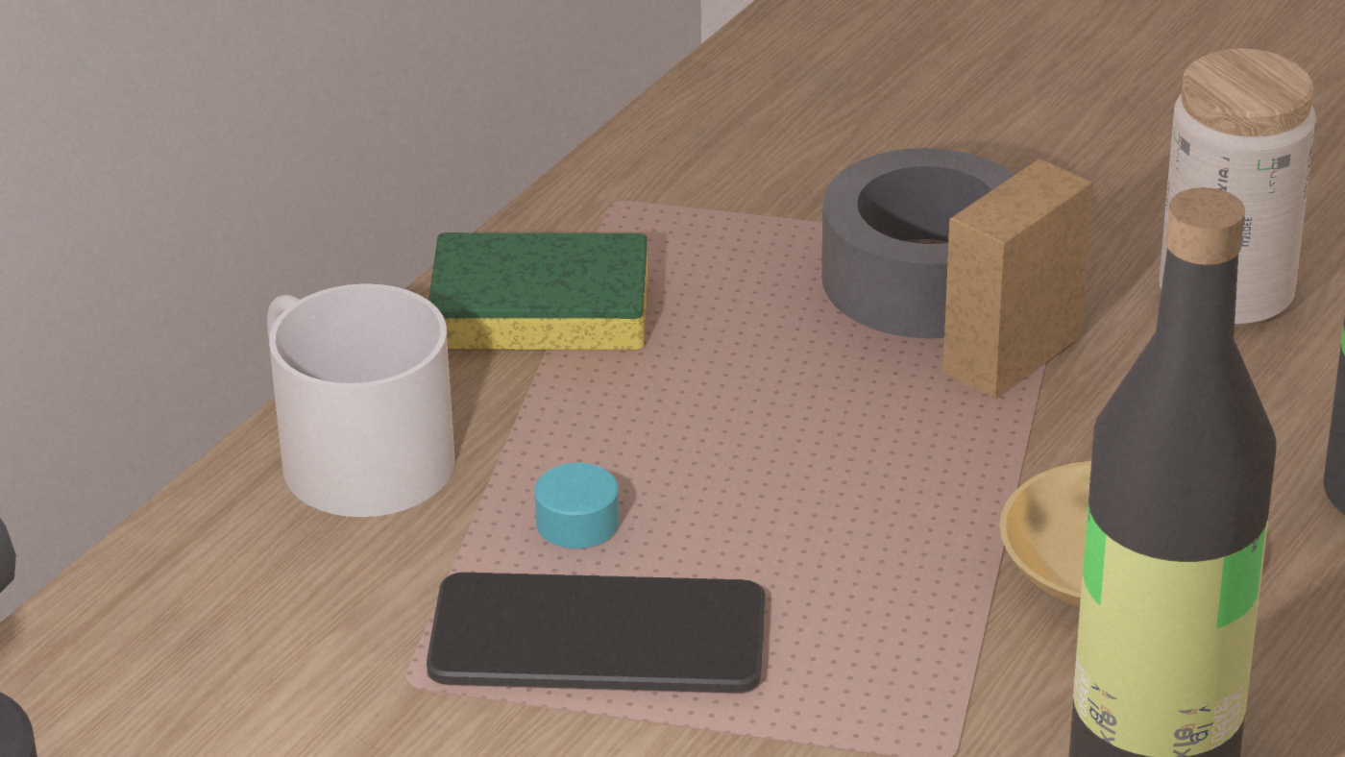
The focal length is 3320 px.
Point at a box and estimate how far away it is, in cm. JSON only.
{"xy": [1016, 278], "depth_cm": 168.7}
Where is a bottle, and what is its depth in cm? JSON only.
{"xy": [1177, 517], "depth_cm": 136.7}
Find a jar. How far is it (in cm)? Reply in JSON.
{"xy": [1251, 158], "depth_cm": 170.3}
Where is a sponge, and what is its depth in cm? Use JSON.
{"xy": [541, 290], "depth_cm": 175.9}
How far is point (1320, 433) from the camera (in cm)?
169.6
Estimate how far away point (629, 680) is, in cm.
153.9
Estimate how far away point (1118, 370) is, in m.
1.742
